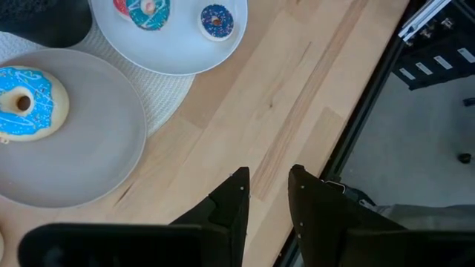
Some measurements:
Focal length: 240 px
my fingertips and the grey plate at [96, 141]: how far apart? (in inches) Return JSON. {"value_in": 10.6}
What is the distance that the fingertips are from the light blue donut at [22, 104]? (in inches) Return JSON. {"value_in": 11.9}
